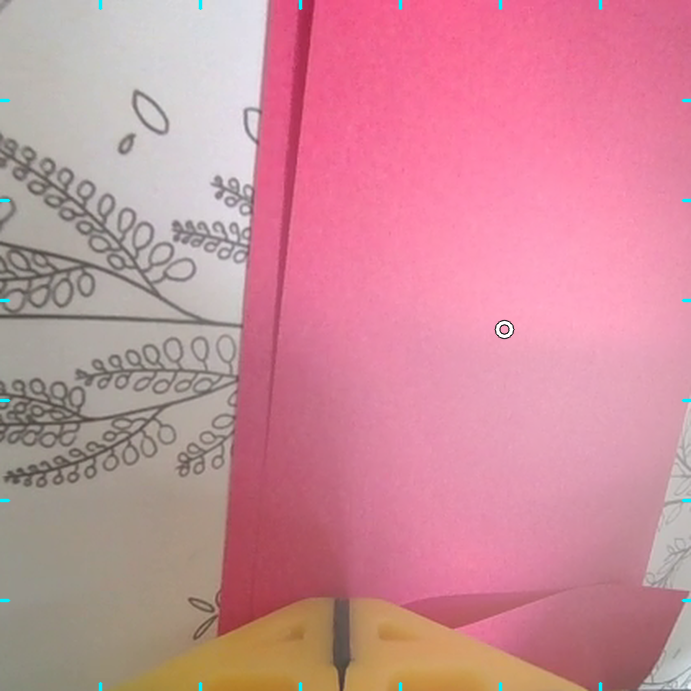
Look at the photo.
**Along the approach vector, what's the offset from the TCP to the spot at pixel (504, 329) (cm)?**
2 centimetres

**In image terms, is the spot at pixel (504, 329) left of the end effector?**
No

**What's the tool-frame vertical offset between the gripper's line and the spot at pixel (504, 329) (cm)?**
Up: 4 centimetres

